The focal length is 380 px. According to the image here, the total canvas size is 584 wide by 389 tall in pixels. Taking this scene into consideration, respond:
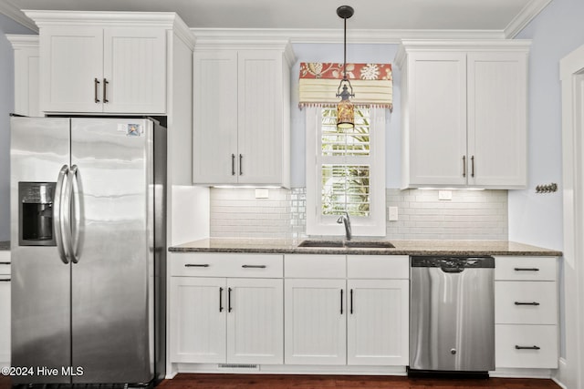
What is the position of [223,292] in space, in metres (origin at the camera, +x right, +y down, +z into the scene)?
(-0.49, 0.70, 2.72)

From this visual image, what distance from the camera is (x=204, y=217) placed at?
3346mm

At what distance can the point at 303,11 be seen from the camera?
3029mm

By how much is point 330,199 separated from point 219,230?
3.41ft

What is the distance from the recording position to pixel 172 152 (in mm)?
2744

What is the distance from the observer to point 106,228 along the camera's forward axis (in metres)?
2.48

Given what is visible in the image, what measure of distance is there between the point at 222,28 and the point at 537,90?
2.59 m

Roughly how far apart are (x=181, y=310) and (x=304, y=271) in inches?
36.6

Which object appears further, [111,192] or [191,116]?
[191,116]

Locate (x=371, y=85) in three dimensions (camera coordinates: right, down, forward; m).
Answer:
(0.70, -0.96, 3.32)

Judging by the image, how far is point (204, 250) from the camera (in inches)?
107

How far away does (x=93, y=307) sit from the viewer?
249 centimetres

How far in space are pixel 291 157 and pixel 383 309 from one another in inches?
59.6

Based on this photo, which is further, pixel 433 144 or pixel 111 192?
pixel 433 144

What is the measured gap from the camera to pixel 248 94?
3.07 metres

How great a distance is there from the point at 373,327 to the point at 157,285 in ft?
5.05

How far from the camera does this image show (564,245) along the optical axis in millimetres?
2557

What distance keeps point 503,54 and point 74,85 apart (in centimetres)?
324

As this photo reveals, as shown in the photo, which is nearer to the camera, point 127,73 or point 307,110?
point 127,73

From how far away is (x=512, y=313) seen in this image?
2.61 m

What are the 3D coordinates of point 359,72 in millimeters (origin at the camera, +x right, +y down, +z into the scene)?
(588, -1073, 3340)
